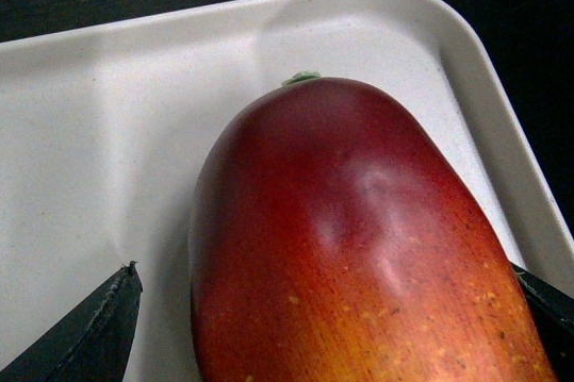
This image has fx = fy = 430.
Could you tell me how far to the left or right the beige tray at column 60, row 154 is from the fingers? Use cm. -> 7.1cm to the left
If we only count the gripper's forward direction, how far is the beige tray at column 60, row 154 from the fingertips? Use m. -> 0.037m
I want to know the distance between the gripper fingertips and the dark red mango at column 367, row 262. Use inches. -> 1.4in
